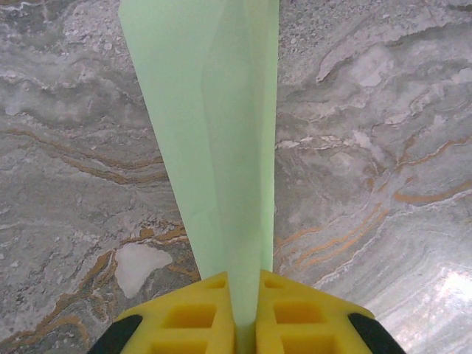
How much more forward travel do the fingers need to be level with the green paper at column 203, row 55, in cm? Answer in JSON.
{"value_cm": 7.4}
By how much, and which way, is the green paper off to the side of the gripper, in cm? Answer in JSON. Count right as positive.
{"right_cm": -1.8}
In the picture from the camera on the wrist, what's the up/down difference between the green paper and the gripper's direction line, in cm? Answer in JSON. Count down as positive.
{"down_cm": -6.5}
